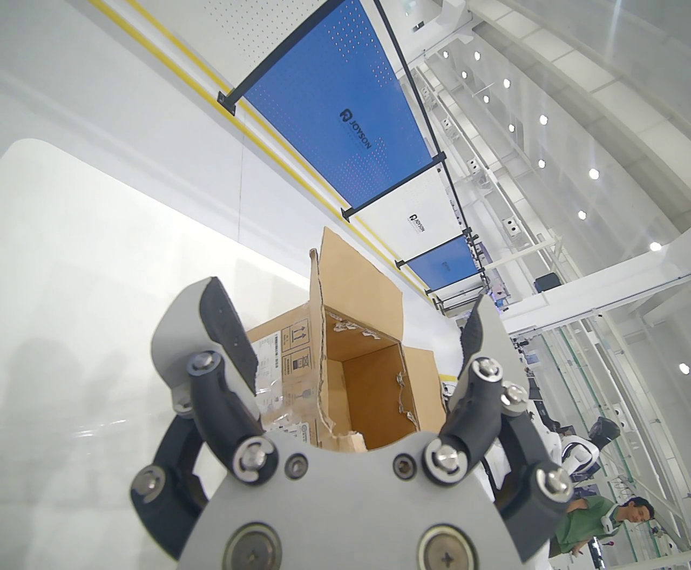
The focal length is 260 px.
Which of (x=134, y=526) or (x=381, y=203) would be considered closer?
(x=134, y=526)

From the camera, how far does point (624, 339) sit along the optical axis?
6.042m

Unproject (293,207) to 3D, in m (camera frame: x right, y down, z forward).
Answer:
(-0.459, -0.622, 2.040)

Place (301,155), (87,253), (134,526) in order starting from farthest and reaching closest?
(301,155), (87,253), (134,526)

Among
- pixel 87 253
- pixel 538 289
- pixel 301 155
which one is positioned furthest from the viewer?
pixel 538 289

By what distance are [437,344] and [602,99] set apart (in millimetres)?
7152

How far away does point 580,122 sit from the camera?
6.295m

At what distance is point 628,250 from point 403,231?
6.606 m

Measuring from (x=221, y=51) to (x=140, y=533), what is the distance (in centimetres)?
214.9

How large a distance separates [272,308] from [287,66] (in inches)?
72.14

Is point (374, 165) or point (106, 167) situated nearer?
point (106, 167)

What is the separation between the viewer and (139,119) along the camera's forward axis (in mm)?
1126

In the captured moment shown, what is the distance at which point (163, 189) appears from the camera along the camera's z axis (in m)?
1.108

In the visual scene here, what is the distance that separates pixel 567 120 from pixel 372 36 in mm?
8040

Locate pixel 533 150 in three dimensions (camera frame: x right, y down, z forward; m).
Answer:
(5.524, -4.081, 7.539)

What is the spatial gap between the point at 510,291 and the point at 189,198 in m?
7.958

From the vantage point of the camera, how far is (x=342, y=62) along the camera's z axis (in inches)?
64.19

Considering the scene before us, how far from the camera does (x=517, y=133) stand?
25.512ft

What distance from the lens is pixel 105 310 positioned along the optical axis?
28.0cm

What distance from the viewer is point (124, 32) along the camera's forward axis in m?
1.217

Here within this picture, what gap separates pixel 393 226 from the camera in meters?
3.147

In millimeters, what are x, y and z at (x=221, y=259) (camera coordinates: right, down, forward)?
(-230, -46, 450)

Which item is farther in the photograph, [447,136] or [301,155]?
[447,136]
